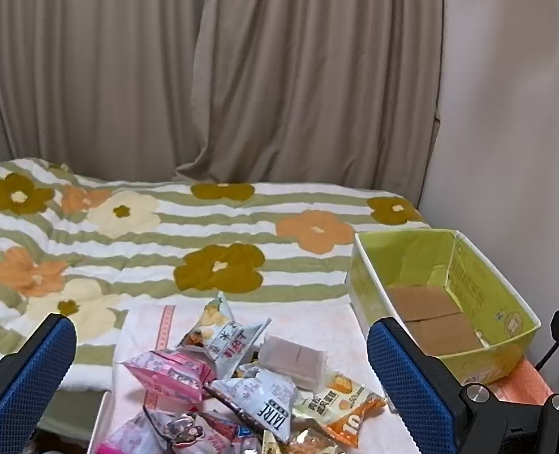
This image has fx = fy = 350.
Q1. At which pixel can you see a green-striped flowered quilt, and how far away, in feet? If it isn't there, say 'absent'.
A1. column 138, row 236, 3.7 feet

Q2. Compute the depth of pixel column 63, row 154 in camera coordinates.
A2. 4.9 feet

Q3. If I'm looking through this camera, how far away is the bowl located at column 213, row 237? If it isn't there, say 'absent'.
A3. absent

